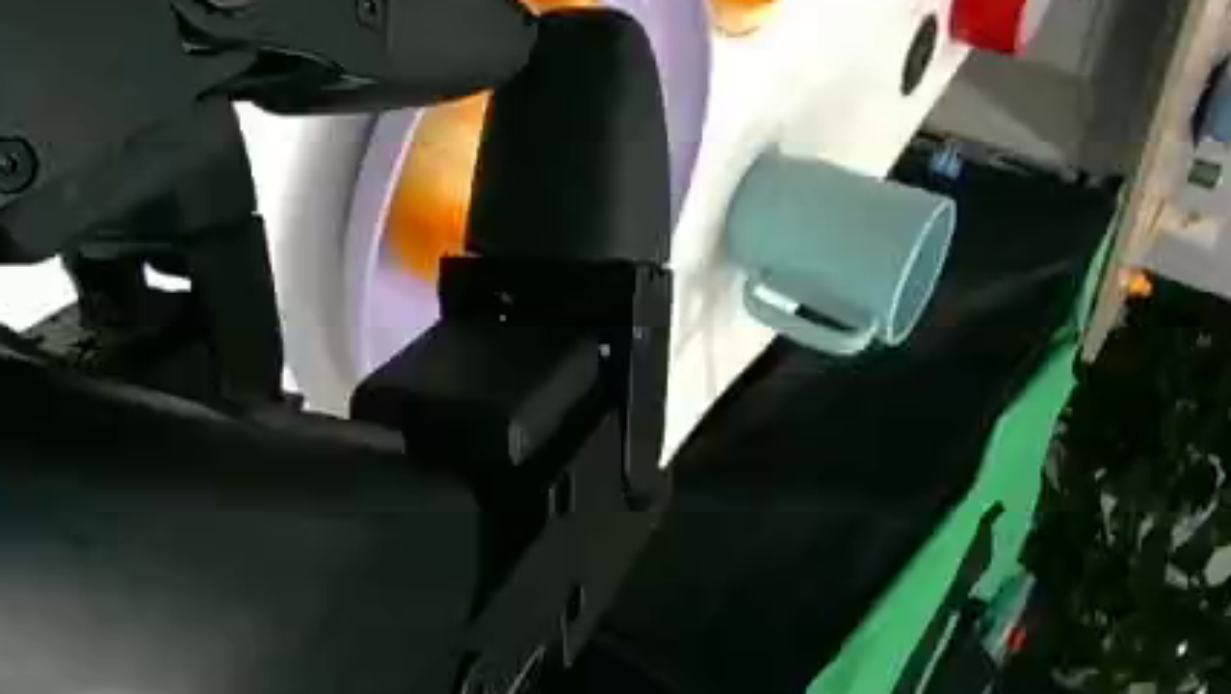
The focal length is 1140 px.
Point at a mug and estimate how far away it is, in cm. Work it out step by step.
Location: (845, 250)
Edge pixels: (727, 228), (932, 288)
Size in pixels = √((932 − 727)² + (288 − 228)²) = 214 px
Real size ≈ 10.8 cm
Depth = focal length × real size / size in pixels = 1140 × 10.8 / 214 = 57.5 cm
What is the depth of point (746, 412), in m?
1.018
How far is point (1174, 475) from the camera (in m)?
3.871
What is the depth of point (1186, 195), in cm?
230.1
